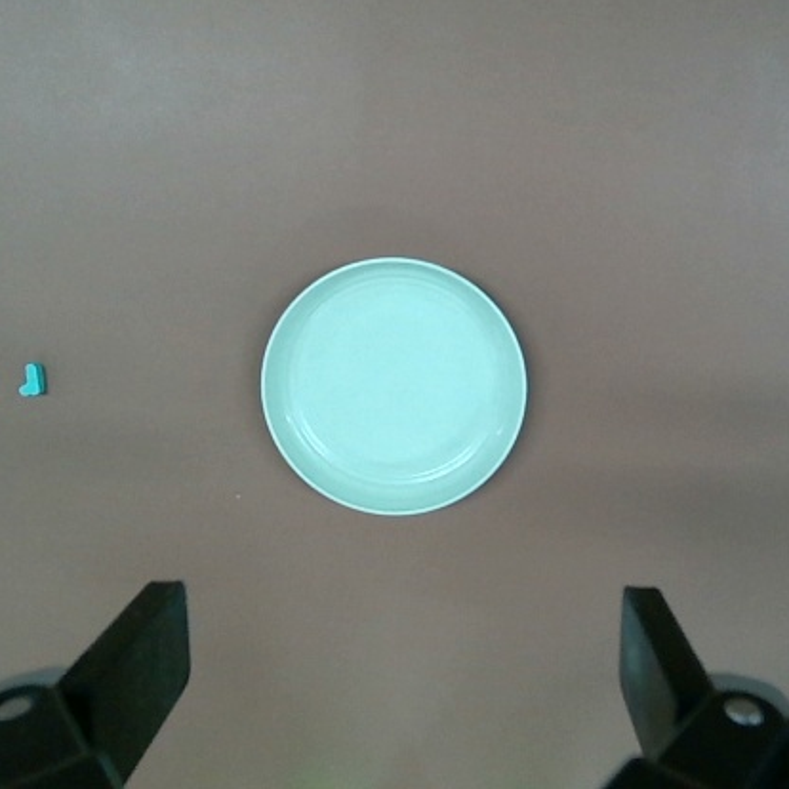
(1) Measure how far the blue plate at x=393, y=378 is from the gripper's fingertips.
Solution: 16.2 inches
